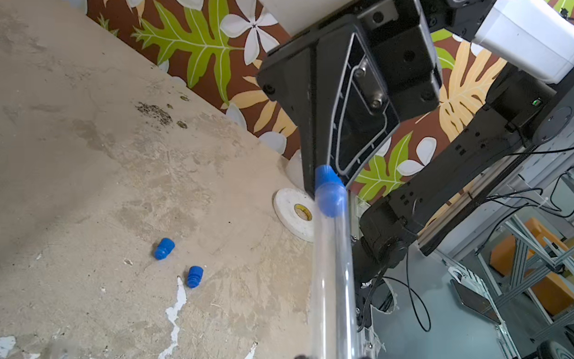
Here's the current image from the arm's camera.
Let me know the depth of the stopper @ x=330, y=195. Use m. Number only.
0.131
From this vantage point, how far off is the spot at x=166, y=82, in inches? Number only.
26.9
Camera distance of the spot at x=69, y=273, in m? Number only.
0.316
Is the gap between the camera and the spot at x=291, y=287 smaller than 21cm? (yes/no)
No.
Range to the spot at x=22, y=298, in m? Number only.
0.284
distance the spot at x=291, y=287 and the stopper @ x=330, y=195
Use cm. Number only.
35.2
